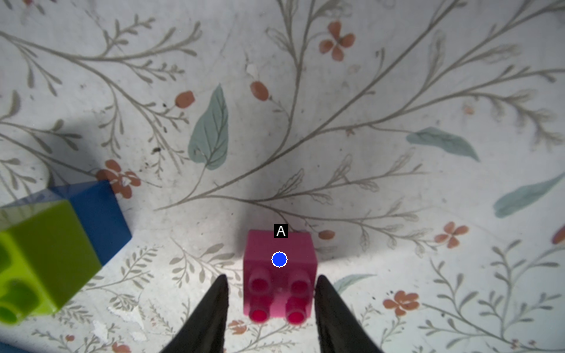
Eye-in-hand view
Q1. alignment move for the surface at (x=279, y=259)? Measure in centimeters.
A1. Right by 0.2 centimetres and up by 2.0 centimetres.

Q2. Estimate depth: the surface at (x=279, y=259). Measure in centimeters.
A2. About 8.3 centimetres.

